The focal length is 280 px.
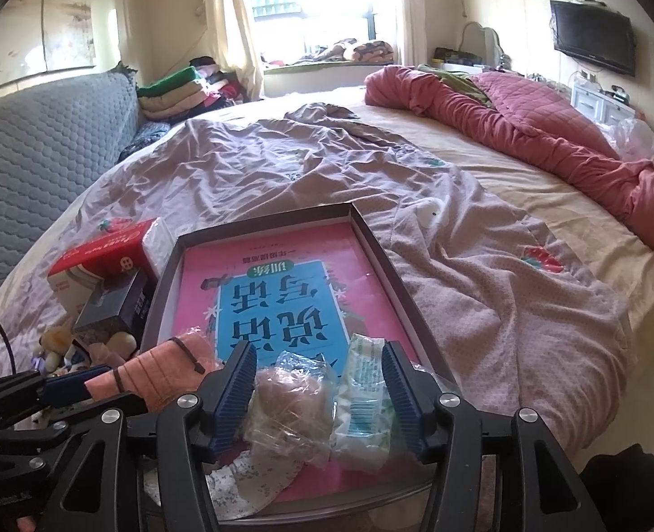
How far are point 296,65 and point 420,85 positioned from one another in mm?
2174

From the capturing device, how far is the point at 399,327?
8.99 inches

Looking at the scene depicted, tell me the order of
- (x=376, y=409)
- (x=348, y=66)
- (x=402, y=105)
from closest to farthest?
(x=376, y=409) < (x=402, y=105) < (x=348, y=66)

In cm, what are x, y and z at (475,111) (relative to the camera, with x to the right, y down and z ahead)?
(44.8, -46.6, 65.4)

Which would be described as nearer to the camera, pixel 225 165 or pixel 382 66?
pixel 225 165

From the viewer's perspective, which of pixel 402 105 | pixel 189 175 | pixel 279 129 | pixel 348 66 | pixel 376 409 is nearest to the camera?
pixel 376 409

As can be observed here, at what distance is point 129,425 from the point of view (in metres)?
0.061

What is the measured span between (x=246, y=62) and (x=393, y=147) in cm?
226.8

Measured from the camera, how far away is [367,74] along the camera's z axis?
8.081ft

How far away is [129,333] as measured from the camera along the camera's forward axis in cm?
19.5

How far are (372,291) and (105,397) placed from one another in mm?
238

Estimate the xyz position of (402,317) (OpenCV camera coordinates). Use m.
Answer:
(0.065, 0.044, 0.231)

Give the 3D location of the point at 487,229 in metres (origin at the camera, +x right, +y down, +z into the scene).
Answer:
(0.206, -0.049, 0.314)

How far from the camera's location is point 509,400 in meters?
0.158

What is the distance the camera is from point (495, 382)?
17.3 centimetres

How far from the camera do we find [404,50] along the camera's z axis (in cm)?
217.4

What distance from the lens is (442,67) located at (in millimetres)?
2252

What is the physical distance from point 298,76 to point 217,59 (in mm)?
860

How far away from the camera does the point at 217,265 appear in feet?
1.003

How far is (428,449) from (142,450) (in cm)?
8.7

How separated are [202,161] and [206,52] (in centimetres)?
232.2

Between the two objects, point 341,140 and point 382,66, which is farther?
point 382,66

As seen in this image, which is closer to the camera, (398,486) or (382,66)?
(398,486)
